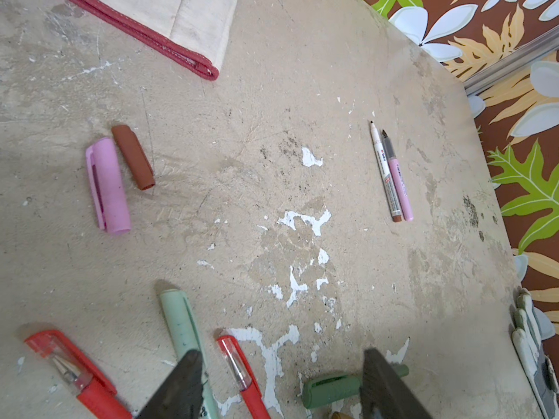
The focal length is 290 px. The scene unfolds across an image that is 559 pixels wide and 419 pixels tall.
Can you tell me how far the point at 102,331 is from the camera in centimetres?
16.9

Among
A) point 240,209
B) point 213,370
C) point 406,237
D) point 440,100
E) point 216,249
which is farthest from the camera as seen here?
point 440,100

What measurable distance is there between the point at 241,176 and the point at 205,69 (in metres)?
0.090

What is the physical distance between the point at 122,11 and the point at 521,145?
2.686 ft

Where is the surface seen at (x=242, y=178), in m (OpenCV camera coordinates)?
(-0.032, -0.025, 0.252)

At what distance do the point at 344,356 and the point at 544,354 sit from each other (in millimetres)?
598

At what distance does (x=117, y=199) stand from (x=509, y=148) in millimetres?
836

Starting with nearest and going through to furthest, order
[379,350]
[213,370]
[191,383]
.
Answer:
[191,383]
[213,370]
[379,350]

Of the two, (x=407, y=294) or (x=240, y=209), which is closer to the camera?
(x=240, y=209)

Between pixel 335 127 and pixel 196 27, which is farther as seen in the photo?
pixel 335 127

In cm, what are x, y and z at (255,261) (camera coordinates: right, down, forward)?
(-1.9, 3.9, 23.9)

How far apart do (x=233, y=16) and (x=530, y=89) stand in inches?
29.13

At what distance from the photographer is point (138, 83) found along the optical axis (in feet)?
0.718

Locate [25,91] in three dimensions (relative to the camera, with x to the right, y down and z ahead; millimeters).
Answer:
(-152, -67, 176)

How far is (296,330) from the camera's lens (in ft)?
0.804

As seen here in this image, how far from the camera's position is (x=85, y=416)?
0.513ft

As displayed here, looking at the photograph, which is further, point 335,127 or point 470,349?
point 470,349

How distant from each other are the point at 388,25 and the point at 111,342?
611 millimetres

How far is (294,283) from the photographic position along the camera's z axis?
25.6cm

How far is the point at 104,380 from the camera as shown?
162mm

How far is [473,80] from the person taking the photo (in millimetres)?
743

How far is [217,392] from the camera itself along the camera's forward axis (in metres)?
0.197

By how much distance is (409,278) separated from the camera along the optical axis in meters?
0.359
